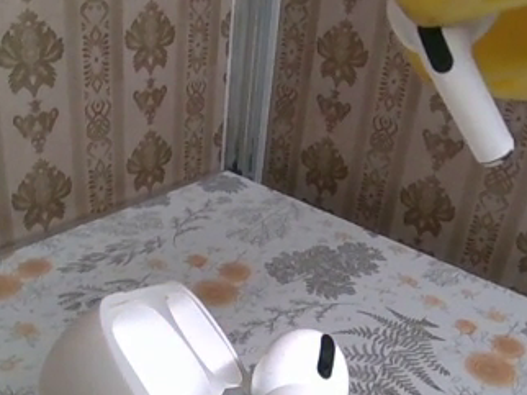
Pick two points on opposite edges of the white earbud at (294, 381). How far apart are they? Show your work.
Actual span: about 1.5 cm
Endpoints: (251, 381), (347, 381)
Span in the image = 347 - 251 = 96 px
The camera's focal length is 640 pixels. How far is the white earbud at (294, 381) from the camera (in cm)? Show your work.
Depth = focal length * actual span / span in the image = 640 * 1.5 / 96 = 10.0 cm
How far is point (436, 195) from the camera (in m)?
0.707
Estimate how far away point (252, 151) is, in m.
0.828
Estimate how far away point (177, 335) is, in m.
0.081
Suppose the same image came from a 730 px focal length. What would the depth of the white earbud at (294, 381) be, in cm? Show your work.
Depth = focal length * actual span / span in the image = 730 * 1.5 / 96 = 11.4 cm
